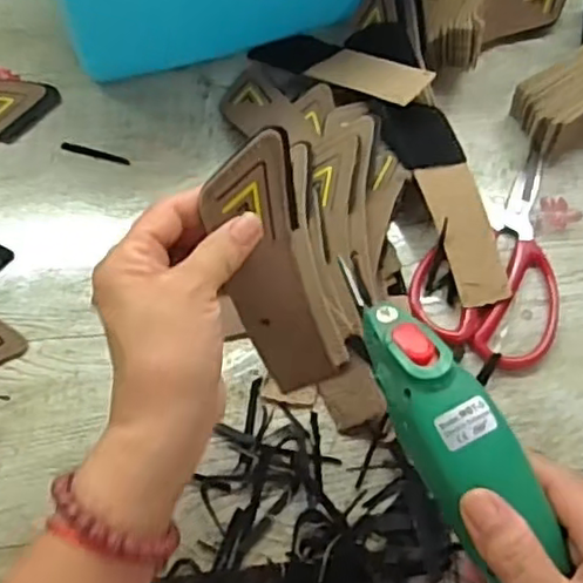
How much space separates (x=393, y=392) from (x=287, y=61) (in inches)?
13.43

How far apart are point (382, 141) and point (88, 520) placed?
33.2cm

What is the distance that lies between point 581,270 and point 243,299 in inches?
11.03

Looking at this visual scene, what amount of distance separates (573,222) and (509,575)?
327 mm

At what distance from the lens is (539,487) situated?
13.24 inches

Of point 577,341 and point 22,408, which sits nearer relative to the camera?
point 22,408

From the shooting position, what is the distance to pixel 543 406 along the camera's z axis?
0.50 meters

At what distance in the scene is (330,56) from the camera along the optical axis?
0.58 metres

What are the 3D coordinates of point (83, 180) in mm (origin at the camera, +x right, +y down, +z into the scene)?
(-152, -82, 544)

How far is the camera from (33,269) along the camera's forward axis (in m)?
0.51

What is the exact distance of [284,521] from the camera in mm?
451

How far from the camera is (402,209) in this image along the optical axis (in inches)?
21.68

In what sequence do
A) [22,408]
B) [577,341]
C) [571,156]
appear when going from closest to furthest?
1. [22,408]
2. [577,341]
3. [571,156]

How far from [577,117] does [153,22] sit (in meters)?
0.32

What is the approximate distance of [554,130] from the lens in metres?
0.55

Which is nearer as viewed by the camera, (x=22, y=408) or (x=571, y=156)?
(x=22, y=408)

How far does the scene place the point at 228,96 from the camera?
0.58m

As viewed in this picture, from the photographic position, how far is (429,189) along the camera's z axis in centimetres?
52.2

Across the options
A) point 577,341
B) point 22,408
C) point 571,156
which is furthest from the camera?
point 571,156

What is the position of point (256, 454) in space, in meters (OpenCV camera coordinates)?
(-0.022, 0.098, 0.463)

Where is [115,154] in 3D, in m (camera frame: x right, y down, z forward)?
(-0.131, -0.103, 0.553)

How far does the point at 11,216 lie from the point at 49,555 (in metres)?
0.29

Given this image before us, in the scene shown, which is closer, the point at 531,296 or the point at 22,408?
the point at 22,408
